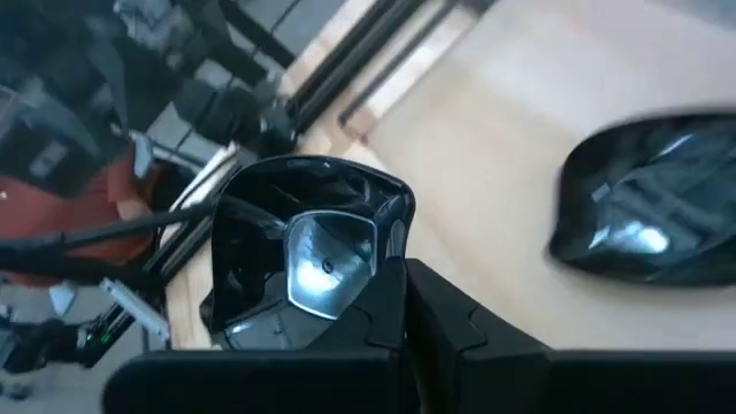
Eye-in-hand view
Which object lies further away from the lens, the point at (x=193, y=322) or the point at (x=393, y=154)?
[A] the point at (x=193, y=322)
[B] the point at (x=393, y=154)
[A]

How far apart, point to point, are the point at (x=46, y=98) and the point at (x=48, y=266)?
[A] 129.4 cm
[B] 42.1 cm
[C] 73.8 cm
[B]

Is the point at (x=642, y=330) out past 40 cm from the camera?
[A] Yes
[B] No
[B]

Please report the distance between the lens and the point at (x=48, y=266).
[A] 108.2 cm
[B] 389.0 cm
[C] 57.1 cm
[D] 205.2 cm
[C]

